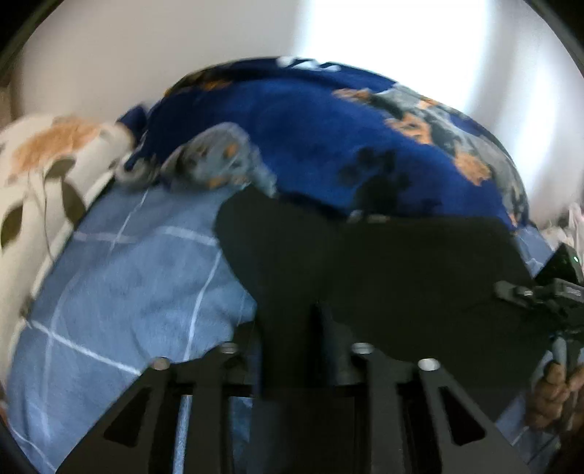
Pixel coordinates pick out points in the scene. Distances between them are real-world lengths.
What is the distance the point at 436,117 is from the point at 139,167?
0.433 metres

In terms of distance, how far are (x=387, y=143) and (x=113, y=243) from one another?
0.977 ft

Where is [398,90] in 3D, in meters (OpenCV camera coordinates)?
(0.167, -0.245, 0.259)

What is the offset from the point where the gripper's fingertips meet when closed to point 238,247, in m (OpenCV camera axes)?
(-0.037, -0.035, 0.024)

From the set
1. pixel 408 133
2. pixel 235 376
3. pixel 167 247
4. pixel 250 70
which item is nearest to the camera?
pixel 235 376

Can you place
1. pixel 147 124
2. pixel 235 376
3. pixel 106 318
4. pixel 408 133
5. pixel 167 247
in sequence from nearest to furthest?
pixel 235 376
pixel 106 318
pixel 167 247
pixel 408 133
pixel 147 124

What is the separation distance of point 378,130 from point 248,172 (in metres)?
0.142

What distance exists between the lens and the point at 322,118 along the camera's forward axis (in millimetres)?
195

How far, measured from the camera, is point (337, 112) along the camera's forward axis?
198mm

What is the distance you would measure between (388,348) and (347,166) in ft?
0.532

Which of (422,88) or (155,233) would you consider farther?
(422,88)

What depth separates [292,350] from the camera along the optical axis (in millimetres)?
114

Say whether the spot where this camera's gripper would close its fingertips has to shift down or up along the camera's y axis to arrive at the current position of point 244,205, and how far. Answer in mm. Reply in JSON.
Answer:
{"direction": "up", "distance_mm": 70}

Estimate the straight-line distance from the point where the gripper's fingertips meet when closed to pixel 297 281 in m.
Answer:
0.017

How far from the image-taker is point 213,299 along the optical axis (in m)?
0.160

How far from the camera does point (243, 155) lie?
0.195 m

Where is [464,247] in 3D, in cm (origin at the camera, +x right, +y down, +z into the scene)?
(17.3, 0.1, 17.7)

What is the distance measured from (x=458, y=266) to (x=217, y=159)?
0.254m

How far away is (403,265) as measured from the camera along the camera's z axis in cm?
16.7

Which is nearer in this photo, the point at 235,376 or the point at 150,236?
the point at 235,376

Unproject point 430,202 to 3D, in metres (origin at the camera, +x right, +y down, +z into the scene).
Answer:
(0.158, -0.051, 0.217)

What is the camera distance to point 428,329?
13.4cm

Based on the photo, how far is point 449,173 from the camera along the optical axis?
20.8 cm

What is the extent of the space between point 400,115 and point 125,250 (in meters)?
0.336

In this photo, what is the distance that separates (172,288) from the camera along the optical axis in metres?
0.159

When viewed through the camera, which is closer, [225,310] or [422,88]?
[225,310]

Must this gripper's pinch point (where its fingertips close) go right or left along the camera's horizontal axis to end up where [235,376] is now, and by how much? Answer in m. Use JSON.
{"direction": "left", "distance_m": 0.019}
